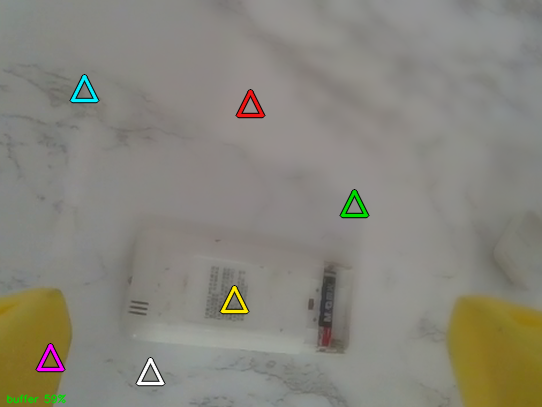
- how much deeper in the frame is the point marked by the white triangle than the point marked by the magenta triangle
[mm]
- 135 millimetres
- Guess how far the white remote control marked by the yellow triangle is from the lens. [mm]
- 230 millimetres
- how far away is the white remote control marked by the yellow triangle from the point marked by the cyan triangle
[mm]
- 135 millimetres
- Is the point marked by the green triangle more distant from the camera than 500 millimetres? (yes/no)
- no
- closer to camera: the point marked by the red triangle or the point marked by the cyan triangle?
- the point marked by the cyan triangle
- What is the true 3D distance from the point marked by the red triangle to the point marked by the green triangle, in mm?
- 92 millimetres
